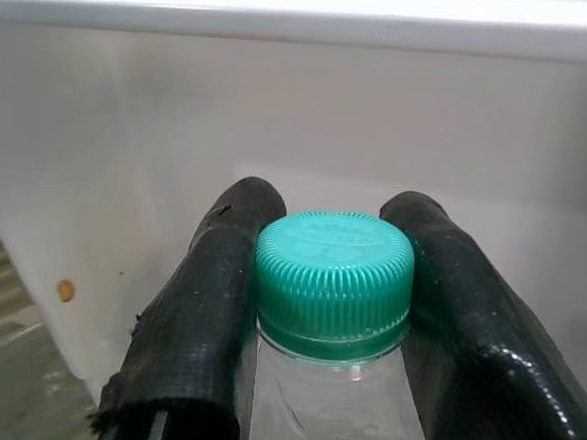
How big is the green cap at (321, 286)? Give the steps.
Physical size ≈ 2.5 cm
Opposite edges: (258, 286), (411, 286)
Size in pixels = 411 - 258 = 153 px
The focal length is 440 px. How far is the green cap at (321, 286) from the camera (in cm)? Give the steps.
Depth = focal length * physical size / size in pixels = 440 * 2.5 / 153 = 7.2 cm
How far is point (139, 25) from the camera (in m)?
0.137
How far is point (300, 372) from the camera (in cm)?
7.4
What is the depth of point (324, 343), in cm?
6.8
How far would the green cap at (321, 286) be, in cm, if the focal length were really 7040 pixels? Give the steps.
Depth = focal length * physical size / size in pixels = 7040 * 2.5 / 153 = 115.0 cm
